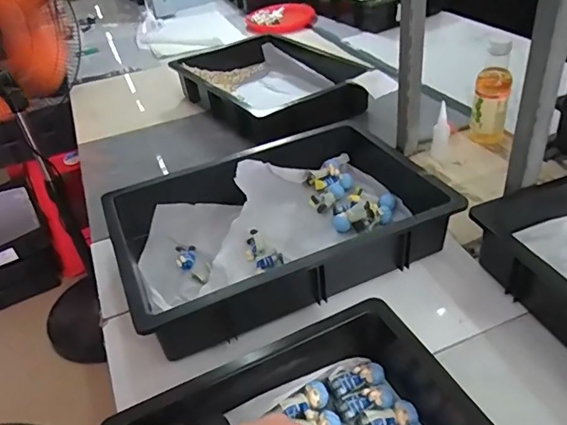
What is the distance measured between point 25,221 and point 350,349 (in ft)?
5.887

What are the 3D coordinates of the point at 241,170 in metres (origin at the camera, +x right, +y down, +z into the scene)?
(-0.066, -0.065, 0.768)

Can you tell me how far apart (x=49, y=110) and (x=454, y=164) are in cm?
121.1

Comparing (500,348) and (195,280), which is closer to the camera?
(500,348)

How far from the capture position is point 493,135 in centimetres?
94.6

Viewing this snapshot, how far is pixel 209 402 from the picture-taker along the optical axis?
19.95 inches

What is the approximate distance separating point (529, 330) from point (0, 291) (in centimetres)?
171.7

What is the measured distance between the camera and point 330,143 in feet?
2.839

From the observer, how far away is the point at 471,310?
63.5 cm

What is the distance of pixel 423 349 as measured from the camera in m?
0.548

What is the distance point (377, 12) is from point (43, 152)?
45.32 inches

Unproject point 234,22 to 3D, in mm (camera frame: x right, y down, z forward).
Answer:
(-173, -668, 1739)

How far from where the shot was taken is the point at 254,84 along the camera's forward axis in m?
1.270

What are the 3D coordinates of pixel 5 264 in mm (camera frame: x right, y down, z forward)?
(-962, 179, 1707)

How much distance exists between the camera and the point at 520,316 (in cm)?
61.9

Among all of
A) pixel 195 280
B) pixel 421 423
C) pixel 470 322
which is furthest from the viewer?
pixel 195 280

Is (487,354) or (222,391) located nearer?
(222,391)

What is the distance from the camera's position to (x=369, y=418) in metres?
0.503

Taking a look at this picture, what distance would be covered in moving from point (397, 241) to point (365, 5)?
116.3cm

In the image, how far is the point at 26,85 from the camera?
185.4 cm

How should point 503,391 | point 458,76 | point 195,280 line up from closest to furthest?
point 503,391 < point 195,280 < point 458,76

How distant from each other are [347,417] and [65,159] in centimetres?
150.0

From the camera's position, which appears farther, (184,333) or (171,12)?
(171,12)
